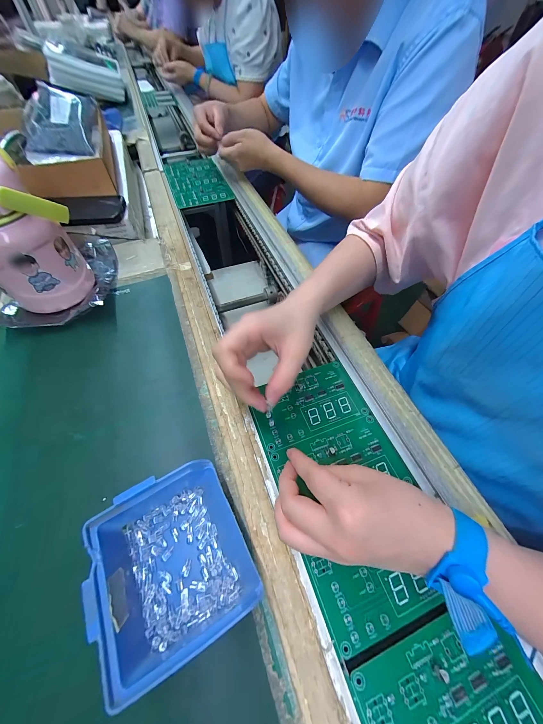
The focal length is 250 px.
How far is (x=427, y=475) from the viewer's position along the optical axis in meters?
0.245

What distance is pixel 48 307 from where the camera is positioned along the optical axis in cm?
33.8

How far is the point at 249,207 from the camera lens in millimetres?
510

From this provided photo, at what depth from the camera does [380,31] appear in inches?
15.07

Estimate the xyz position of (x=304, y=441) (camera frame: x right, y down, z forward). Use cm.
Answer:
(3.4, 8.5, 26.9)

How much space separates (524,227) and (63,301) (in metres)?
0.488

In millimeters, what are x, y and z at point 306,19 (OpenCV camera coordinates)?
(60, -590, 437)

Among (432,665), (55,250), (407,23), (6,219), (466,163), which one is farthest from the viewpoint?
(407,23)

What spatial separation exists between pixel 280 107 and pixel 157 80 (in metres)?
1.269

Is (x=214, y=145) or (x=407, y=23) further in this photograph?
(x=214, y=145)

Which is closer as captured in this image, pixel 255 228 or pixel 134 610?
pixel 134 610

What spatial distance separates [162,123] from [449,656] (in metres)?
1.616

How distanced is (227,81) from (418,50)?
80.8 cm

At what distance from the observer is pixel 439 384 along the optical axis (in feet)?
0.907

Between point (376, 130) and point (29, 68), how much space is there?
5.125 feet

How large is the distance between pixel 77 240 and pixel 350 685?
1.960 ft

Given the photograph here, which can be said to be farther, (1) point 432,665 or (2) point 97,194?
(2) point 97,194

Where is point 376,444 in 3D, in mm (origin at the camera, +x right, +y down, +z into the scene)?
(111, 87, 267)

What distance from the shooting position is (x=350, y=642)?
0.617 feet

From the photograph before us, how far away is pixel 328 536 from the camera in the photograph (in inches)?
6.80

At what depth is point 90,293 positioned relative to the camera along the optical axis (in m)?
0.360

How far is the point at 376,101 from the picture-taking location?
0.428 metres

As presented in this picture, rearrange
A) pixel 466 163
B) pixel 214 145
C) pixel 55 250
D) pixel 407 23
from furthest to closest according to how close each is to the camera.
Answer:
pixel 214 145
pixel 407 23
pixel 55 250
pixel 466 163
